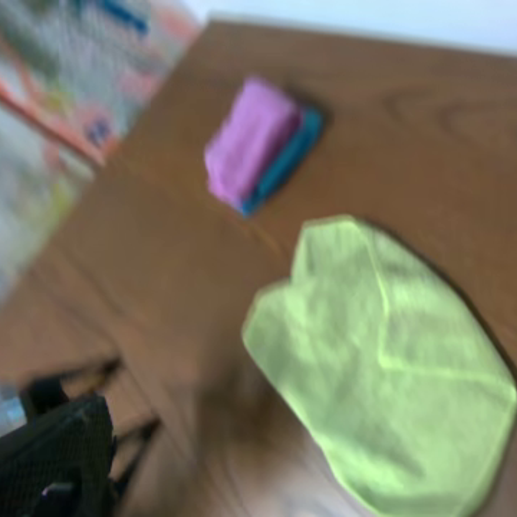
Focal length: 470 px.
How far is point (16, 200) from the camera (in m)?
1.004
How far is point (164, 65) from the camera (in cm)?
107.9
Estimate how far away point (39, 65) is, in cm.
93.1
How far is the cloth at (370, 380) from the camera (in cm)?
48.4
